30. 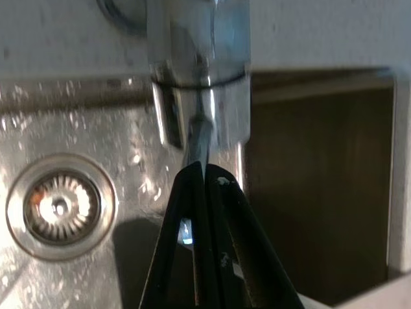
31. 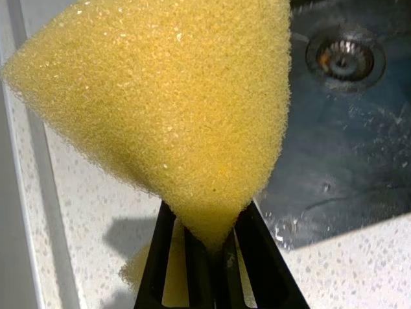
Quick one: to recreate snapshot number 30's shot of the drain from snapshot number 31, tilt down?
no
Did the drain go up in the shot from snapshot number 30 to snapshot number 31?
yes
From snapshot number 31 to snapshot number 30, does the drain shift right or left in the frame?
left
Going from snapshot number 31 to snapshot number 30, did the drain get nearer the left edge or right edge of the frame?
left edge
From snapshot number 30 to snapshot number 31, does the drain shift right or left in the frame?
right
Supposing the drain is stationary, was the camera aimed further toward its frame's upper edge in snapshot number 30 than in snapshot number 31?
yes
